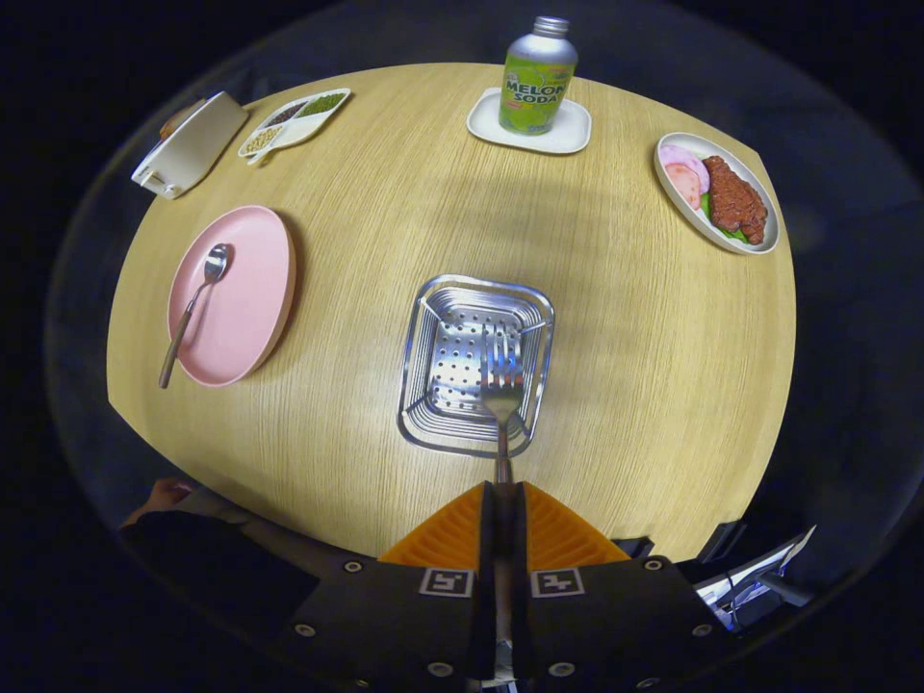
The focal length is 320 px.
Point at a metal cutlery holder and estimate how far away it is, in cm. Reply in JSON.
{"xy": [423, 384], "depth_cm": 25.9}
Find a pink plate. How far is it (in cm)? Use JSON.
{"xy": [253, 289], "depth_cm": 24.2}
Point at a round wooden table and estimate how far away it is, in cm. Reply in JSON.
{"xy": [653, 384], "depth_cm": 27.7}
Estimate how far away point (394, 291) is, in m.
0.260
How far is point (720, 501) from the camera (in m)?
0.293
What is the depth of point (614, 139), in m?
0.264
